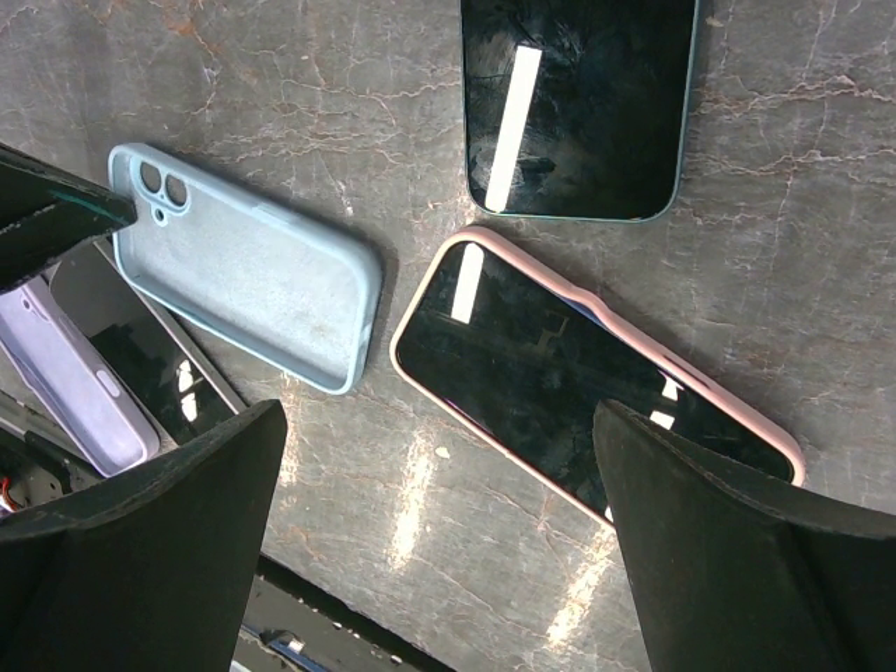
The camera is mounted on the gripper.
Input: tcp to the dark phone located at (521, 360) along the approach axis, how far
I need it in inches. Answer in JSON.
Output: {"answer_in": 1.9}
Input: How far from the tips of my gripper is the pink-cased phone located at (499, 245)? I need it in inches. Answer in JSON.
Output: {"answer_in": 2.9}
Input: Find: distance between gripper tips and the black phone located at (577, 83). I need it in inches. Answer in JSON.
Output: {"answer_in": 4.3}
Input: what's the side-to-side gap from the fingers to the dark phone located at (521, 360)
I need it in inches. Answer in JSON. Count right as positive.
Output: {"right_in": 1.2}
